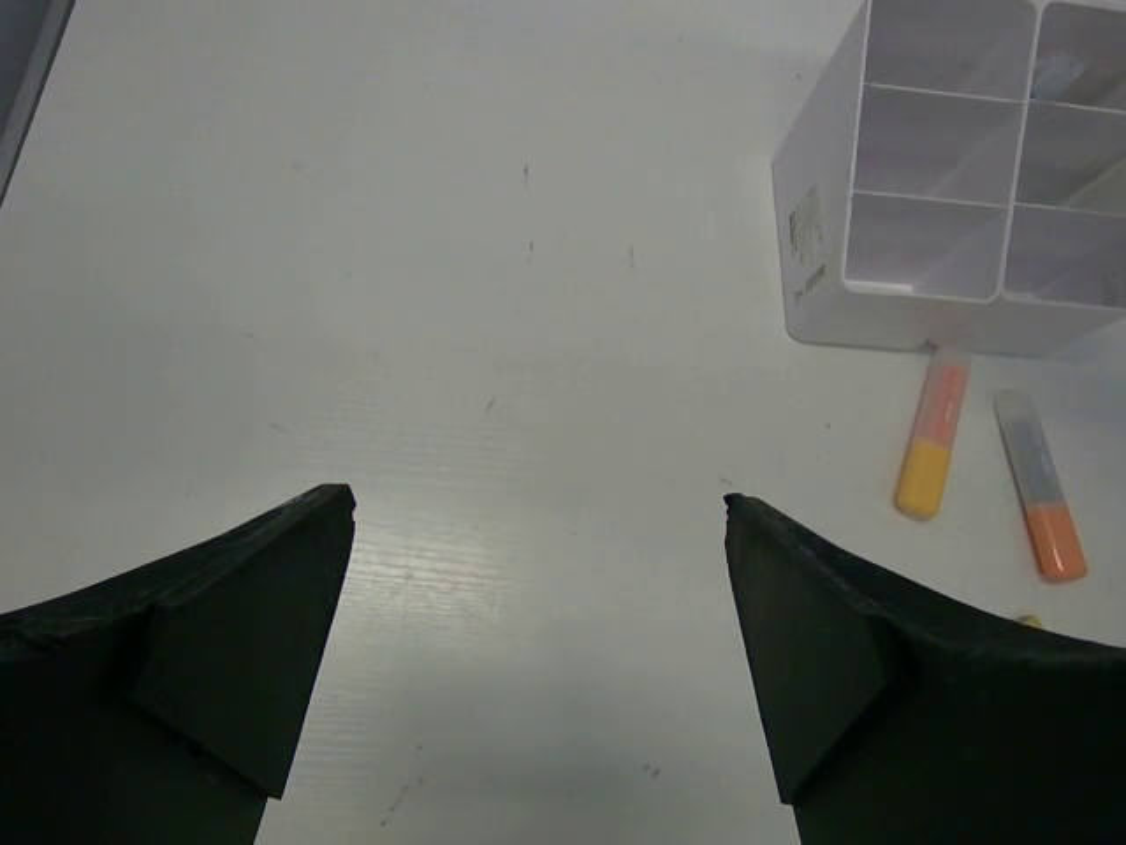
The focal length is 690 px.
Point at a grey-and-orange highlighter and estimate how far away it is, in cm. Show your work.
Pixel: (1038, 484)
Opposite edges: (1004, 392), (1067, 580)
Size in pixels = √((1067 − 1004)² + (580 − 392)²) = 198 px
Real size ≈ 11.9 cm
Distance = focal length × real size / size in pixels = 690 × 11.9 / 198 = 41.5 cm
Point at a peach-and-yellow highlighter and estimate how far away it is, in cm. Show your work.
Pixel: (931, 442)
Opposite edges: (911, 428), (954, 439)
Size in pixels = √((954 − 911)² + (439 − 428)²) = 44 px
Real size ≈ 2.5 cm
Distance = focal length × real size / size in pixels = 690 × 2.5 / 44 = 39.2 cm
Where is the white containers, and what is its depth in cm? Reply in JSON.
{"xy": [818, 231], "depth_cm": 39.3}
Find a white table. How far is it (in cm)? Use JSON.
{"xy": [442, 264], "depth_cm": 41.6}
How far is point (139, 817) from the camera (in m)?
0.079
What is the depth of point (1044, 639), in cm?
7.2
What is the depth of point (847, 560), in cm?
10.2
